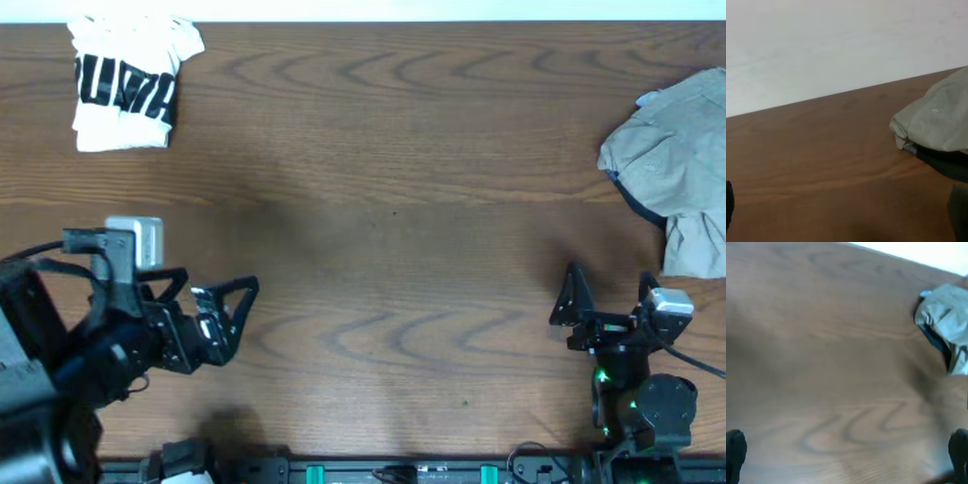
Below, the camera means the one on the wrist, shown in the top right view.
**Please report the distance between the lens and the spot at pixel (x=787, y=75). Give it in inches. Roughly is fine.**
23 inches

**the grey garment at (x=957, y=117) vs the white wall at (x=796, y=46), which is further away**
the white wall

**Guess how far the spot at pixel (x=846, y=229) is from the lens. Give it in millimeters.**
263 millimeters

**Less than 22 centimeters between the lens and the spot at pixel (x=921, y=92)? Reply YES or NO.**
NO

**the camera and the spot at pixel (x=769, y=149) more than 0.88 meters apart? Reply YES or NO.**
NO

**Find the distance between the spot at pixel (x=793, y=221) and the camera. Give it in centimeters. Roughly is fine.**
29 centimeters

